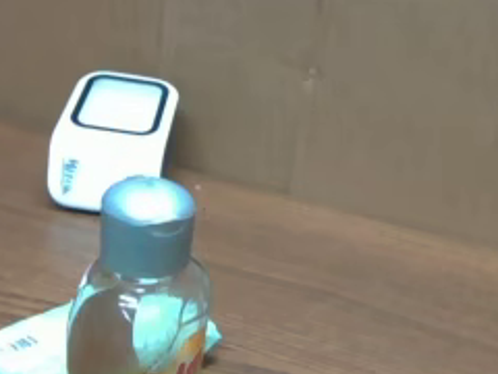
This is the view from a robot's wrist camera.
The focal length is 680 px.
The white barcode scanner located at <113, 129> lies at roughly 54.8 centimeters from the camera.
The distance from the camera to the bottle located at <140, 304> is 22.4 centimeters.
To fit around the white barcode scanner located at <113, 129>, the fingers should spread 9.0 centimeters.
